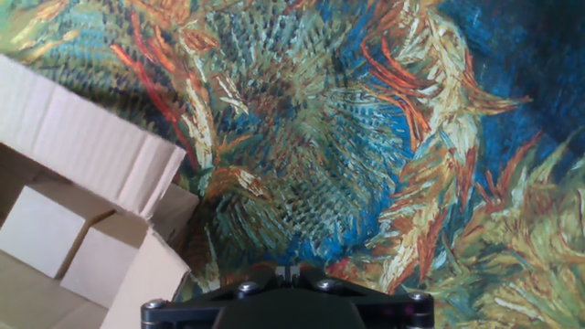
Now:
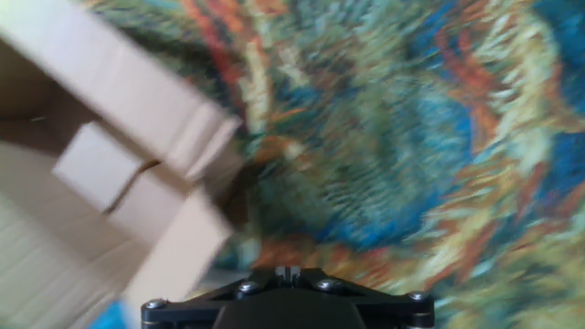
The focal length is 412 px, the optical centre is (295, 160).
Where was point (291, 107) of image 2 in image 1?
[237, 135]
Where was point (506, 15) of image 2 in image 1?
[418, 19]
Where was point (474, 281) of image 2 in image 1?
[438, 273]
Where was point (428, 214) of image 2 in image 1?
[384, 215]
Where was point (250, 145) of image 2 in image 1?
[201, 181]
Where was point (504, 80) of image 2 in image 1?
[427, 78]
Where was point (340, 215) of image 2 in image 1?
[302, 233]
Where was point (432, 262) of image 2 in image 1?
[395, 262]
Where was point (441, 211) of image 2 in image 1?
[395, 210]
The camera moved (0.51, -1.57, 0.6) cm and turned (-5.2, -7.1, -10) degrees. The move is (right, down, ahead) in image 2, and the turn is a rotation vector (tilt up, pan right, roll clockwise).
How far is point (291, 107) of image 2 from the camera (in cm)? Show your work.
In image 1: (237, 135)
Lens distortion: small
Without the rotation = (237, 135) rotated by (5.2, 7.1, 10) degrees = (296, 92)
Parallax in y = 92 - 107 = -15 px
Pixels from centre = 92 - 160 = -68 px
Depth = (focal length × move down - pixels from centre × move ahead) / parallax = (412 × (-1.57) - (-68) × 0.6) / (-15) = (-646.84 - (-40.8)) / (-15) = -606.04 / (-15) = 40.4 cm
